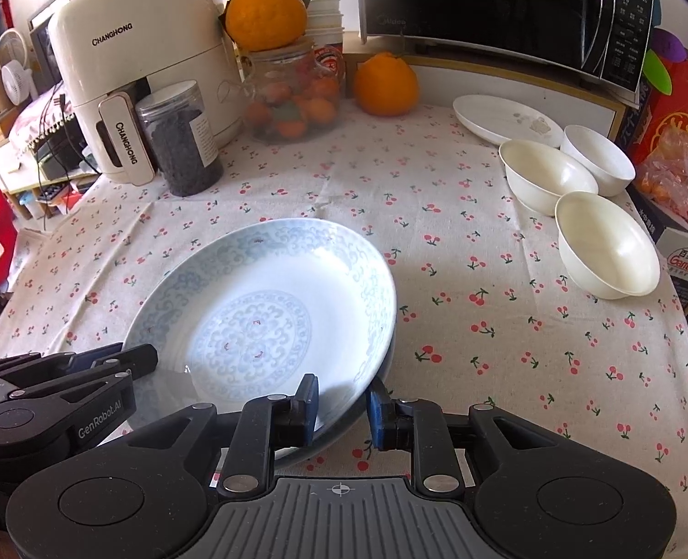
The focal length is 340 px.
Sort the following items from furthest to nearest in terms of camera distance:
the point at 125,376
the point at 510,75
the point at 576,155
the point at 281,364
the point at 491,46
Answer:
1. the point at 510,75
2. the point at 491,46
3. the point at 576,155
4. the point at 281,364
5. the point at 125,376

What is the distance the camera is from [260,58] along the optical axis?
33.5cm

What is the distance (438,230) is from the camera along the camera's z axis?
11.38 inches

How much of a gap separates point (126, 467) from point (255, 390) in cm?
10.7

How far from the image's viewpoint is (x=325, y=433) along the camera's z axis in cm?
11.7

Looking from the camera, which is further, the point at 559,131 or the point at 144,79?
the point at 559,131

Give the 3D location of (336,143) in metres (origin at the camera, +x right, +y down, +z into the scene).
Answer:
(-0.009, -0.164, 0.392)

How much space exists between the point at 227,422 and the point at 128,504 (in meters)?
0.043

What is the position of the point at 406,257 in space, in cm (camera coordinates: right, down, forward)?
(5.0, -1.8, 27.0)

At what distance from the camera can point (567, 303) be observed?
23.2cm

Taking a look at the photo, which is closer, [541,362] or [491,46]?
[541,362]

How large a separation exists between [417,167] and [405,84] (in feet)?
0.491

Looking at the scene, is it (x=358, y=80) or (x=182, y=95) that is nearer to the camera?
(x=182, y=95)

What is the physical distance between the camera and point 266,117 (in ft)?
1.276

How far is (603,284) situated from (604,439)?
113 mm

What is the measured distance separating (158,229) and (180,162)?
7.5 centimetres

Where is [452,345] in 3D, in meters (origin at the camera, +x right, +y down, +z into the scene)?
(0.072, 0.043, 0.217)

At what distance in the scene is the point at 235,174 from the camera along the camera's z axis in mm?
366

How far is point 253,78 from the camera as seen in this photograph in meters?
0.360

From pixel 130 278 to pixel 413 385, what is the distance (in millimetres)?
260

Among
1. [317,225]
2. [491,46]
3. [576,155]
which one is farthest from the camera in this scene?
[491,46]

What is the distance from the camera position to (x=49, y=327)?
243 millimetres

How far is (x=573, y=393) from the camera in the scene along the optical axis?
0.184m
